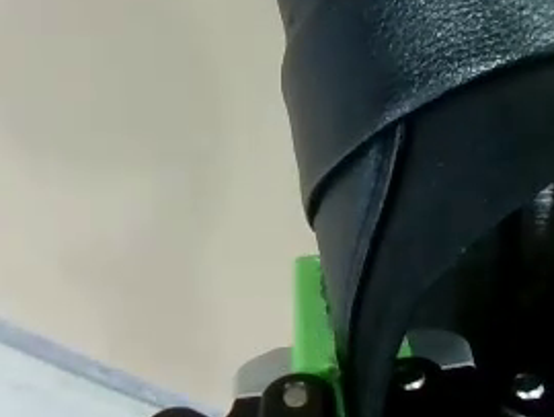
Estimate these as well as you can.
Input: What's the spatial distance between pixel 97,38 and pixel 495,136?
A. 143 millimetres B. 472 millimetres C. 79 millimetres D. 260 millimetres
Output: D.
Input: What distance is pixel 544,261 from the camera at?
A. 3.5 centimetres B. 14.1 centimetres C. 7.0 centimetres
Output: B.
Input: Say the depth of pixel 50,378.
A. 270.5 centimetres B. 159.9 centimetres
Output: B.
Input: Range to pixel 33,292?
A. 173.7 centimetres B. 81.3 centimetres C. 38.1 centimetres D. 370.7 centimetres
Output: C.
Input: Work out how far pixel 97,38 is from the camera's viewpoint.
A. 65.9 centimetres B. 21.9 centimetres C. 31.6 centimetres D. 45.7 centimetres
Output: C.
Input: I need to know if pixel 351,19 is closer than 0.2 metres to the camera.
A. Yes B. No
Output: A.
